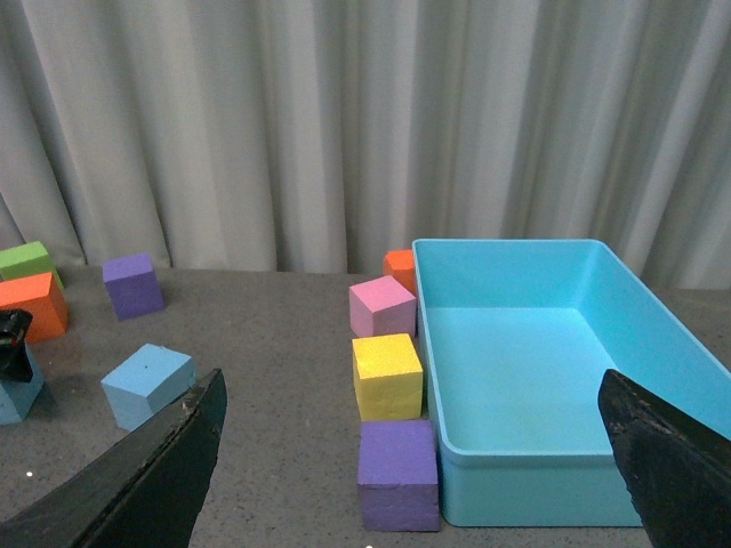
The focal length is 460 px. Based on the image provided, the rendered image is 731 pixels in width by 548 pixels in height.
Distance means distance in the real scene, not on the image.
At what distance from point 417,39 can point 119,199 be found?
476 millimetres

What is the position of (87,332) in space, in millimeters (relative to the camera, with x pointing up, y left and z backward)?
(-69, 363, -588)

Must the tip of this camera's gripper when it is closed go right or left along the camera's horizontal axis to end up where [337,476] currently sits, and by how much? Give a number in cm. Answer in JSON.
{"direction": "left", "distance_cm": 3.3}

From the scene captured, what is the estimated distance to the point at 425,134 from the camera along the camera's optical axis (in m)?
0.64

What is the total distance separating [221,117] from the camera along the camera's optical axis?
1.971ft

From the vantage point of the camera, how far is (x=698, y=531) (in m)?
0.07

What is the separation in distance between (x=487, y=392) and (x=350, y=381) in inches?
5.84

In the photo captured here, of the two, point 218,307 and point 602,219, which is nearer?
point 218,307

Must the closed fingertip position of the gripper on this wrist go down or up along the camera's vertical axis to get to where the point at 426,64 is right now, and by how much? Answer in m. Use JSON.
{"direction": "up", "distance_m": 0.302}

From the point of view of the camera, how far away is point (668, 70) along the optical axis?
589 mm

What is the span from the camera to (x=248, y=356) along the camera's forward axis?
54.3cm

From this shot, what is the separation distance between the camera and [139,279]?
0.59 m

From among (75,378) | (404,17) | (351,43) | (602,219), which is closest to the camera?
(75,378)

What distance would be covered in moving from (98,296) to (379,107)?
48.8cm

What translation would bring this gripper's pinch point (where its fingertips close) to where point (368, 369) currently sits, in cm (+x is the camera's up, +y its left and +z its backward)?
(-6.2, 0.6, -32.8)

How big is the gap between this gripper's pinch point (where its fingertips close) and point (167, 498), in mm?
50

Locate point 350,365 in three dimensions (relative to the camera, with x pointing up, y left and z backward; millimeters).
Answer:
(-100, 19, -526)

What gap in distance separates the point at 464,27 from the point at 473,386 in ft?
1.49

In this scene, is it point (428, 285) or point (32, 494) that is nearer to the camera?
point (32, 494)

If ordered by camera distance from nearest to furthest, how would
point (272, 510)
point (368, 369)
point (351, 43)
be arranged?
1. point (272, 510)
2. point (368, 369)
3. point (351, 43)

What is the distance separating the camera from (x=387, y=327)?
533 millimetres

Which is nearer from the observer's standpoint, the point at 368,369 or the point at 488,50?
the point at 368,369

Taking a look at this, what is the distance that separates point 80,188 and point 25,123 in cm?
10.5

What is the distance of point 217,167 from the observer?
63.5 centimetres

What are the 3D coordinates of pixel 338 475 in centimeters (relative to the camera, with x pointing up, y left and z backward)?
(-17.4, 2.4, -40.1)

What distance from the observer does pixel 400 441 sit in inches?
14.22
